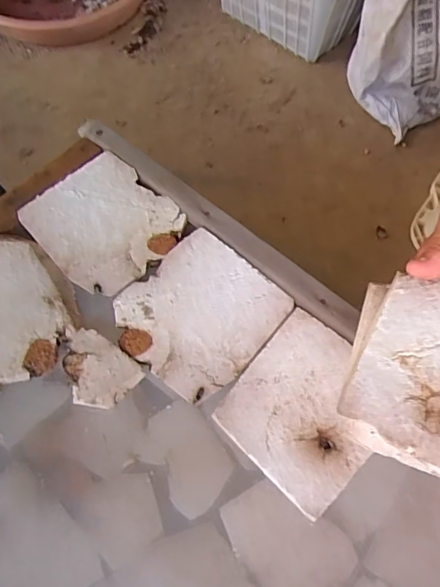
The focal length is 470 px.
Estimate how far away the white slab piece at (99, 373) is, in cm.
34.6
